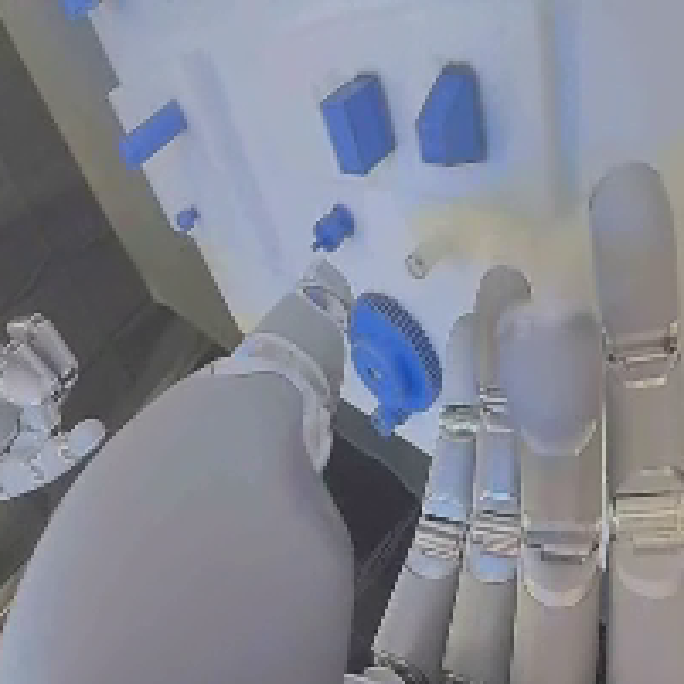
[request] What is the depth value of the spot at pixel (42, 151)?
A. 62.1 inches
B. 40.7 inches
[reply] B
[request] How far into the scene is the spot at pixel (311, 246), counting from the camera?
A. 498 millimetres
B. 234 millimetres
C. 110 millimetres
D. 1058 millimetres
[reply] B
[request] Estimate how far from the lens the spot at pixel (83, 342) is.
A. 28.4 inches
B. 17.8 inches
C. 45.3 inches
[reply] C
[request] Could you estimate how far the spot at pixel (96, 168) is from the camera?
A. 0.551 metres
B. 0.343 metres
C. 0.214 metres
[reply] A
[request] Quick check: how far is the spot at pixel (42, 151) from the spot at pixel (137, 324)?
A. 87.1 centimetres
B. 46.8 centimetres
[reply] B
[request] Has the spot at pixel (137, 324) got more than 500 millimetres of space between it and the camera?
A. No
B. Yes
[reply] B
